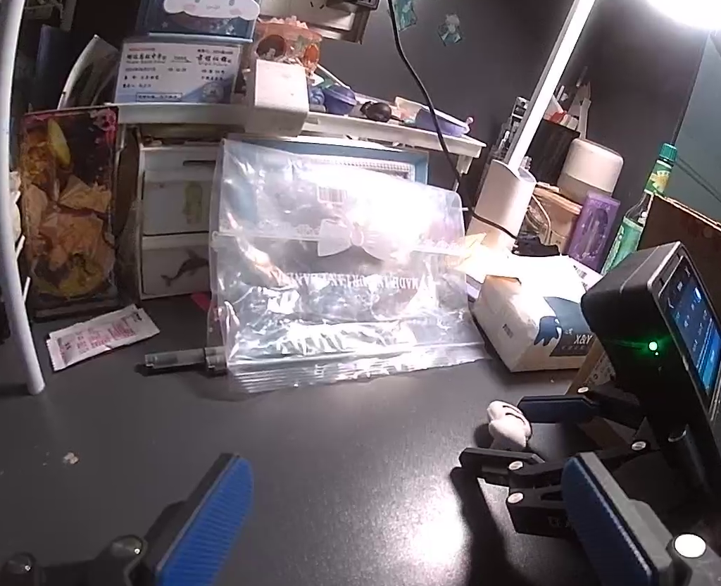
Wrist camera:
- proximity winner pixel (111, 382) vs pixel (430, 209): pixel (111, 382)
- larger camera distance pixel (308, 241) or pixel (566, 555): pixel (308, 241)
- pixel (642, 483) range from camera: 13.3 cm
